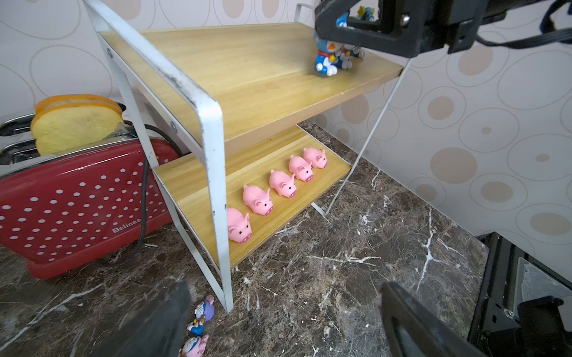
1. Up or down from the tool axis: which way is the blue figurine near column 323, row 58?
up
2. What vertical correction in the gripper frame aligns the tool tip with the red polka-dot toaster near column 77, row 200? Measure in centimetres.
down by 6.7 cm
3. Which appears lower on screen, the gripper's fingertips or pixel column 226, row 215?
the gripper's fingertips
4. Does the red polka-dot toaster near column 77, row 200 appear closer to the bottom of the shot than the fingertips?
no
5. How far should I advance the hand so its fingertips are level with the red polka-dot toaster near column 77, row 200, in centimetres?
17.8 cm
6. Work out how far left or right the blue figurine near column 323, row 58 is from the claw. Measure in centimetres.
right by 3.7 cm
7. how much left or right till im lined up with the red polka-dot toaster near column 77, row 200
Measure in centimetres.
left by 29.4 cm
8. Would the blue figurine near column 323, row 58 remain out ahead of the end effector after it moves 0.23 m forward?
no
